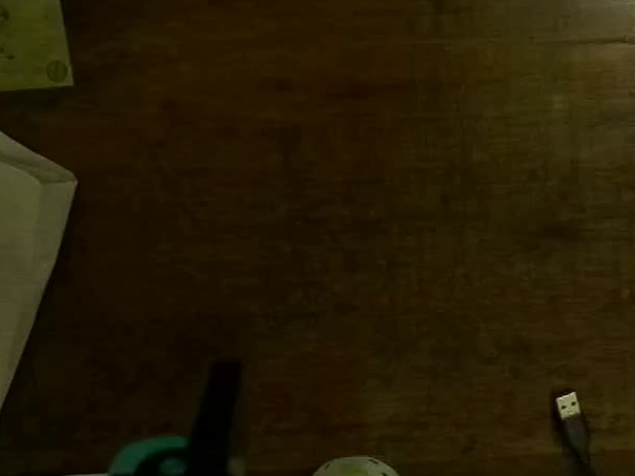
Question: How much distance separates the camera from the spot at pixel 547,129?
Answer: 39.0 centimeters

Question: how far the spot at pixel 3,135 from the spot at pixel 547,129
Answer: 27.4 centimeters

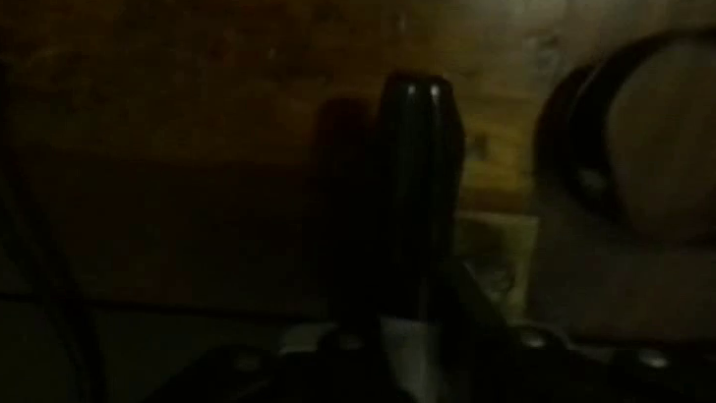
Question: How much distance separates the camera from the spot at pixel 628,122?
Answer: 17.9 centimeters

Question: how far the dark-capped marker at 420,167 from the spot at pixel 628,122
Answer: 5.8 centimeters

